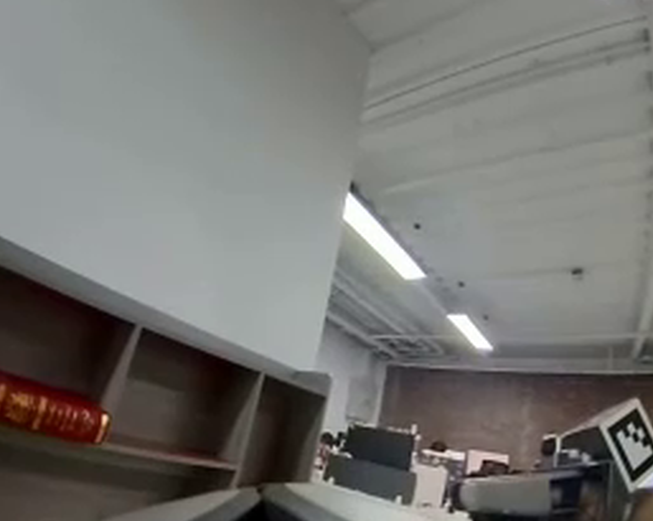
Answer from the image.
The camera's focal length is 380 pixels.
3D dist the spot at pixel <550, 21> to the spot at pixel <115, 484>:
2.17 m
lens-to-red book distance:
0.35 m
